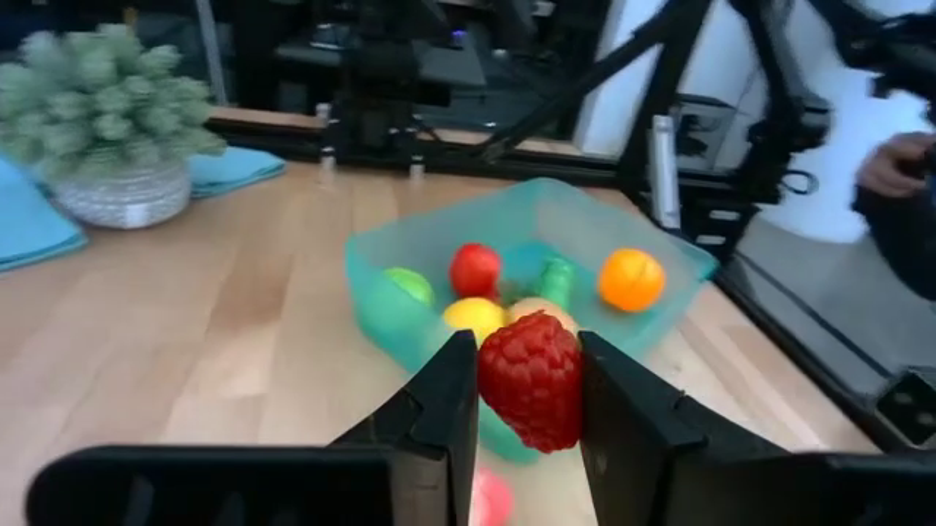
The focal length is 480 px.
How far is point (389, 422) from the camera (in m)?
0.063
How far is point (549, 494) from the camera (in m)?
0.261
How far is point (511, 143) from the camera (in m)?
0.616
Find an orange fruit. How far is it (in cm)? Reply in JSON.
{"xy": [632, 276], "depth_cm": 39.8}
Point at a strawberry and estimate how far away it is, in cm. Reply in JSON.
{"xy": [528, 355], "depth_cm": 9.3}
